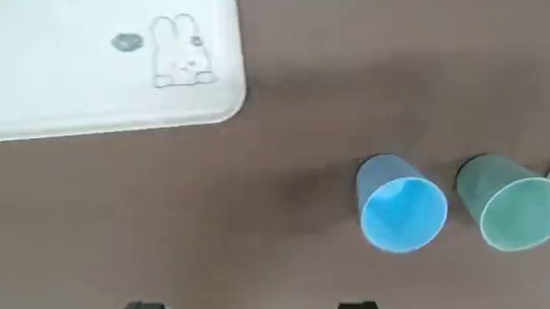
(1) How wide is the small grey rabbit drawing seen at column 182, row 54, so I know how far to open the claw? Round it.
Solution: 5 cm
